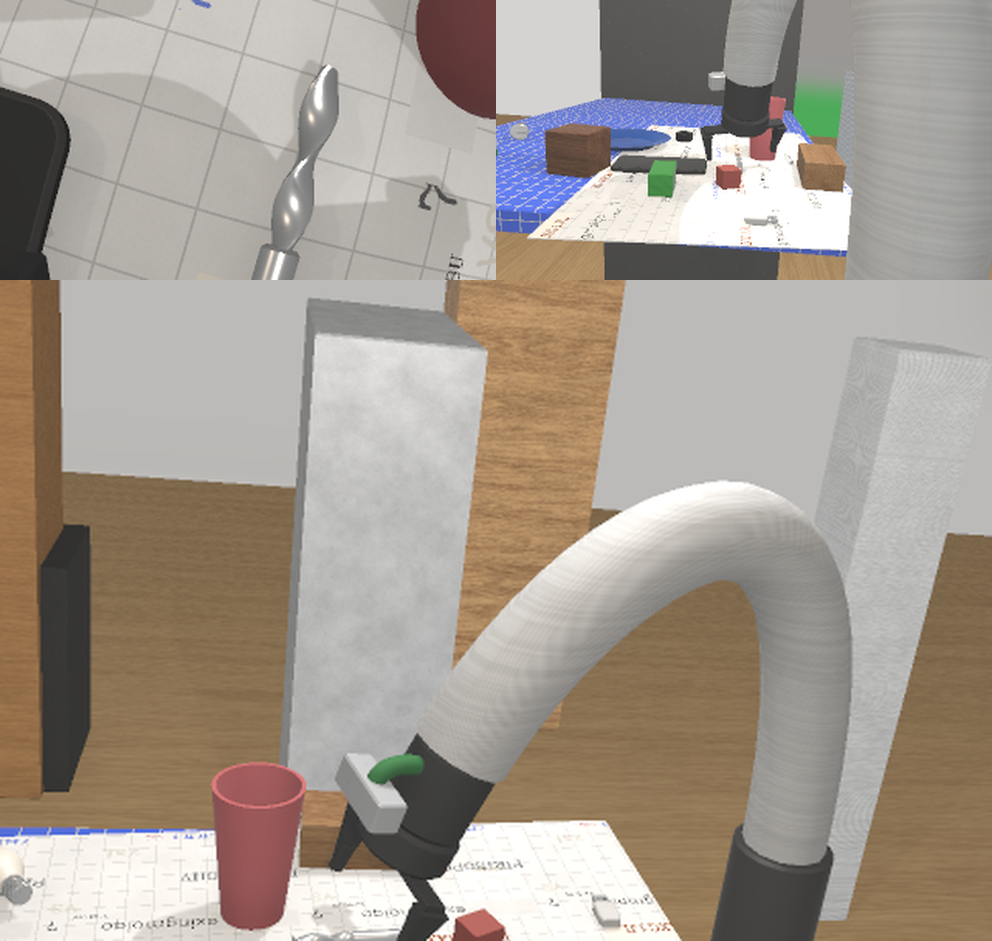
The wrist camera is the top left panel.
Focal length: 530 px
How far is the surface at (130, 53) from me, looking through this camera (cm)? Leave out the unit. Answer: 12.8
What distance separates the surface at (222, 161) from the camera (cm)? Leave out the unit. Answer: 12.8
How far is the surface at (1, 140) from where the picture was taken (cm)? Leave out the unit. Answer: 11.4
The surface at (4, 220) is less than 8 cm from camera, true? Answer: No.
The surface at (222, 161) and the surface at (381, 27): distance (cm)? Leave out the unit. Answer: 5.5
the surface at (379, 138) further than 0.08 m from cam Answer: Yes.
